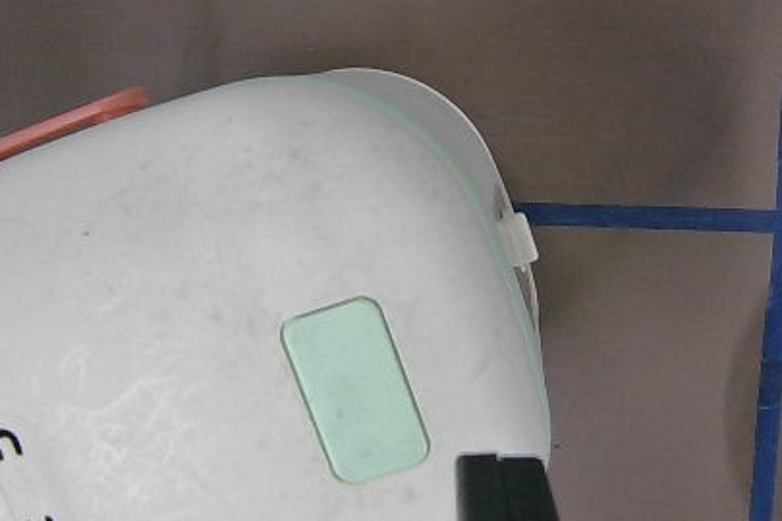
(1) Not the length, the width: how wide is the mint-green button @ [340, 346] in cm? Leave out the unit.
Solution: 2.6
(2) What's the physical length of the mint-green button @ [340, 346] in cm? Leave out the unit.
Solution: 4.4
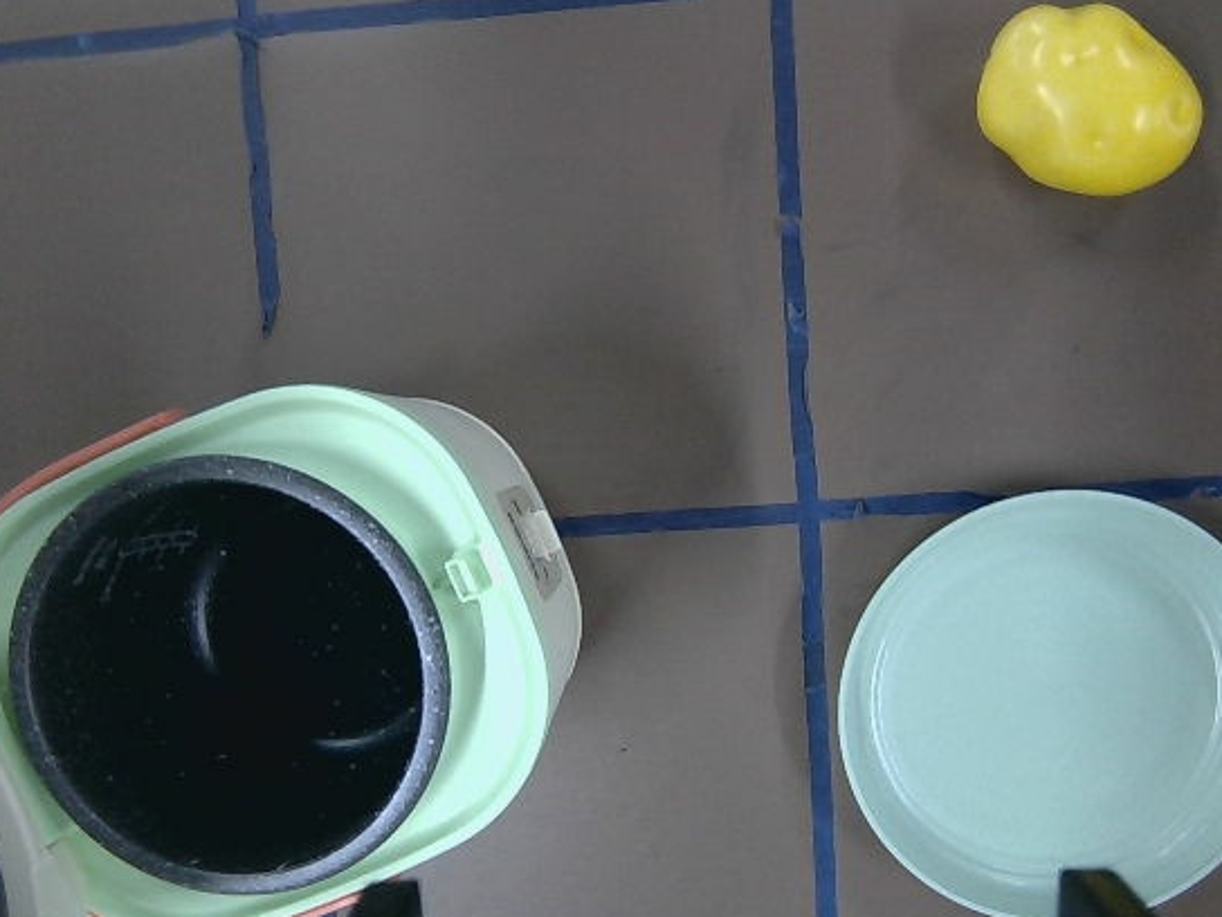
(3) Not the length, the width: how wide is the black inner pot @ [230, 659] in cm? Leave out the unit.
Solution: 13.9
